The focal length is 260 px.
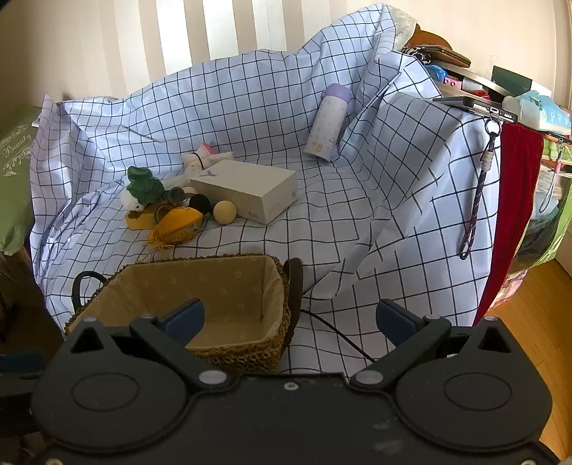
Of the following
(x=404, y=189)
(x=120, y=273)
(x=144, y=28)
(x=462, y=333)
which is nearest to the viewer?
(x=462, y=333)

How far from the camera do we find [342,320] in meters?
0.33

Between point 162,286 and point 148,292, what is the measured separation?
2.4 centimetres

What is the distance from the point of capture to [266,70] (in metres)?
0.54

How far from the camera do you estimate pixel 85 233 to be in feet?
1.36

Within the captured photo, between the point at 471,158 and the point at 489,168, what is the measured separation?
0.03 m

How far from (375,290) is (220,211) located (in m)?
0.26

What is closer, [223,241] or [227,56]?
[223,241]

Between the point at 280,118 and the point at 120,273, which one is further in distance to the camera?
the point at 280,118

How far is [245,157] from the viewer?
0.64m

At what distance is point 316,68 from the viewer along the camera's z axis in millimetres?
531

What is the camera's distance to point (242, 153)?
0.64 meters

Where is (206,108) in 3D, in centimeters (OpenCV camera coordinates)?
(-21.1, -30.5, 57.2)

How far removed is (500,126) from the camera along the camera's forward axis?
20.7 cm

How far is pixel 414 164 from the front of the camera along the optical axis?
0.34 meters

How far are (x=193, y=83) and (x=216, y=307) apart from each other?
1.710 feet

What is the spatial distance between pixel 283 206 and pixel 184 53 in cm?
51.8

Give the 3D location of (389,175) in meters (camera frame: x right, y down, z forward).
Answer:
(0.151, -0.094, 0.398)

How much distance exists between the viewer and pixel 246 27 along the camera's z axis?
1.716ft

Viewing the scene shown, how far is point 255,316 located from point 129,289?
0.18 metres

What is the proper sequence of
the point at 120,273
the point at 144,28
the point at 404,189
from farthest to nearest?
the point at 144,28, the point at 404,189, the point at 120,273

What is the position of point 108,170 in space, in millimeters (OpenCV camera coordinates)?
(-495, -171, 575)

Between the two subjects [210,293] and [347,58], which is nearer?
[210,293]
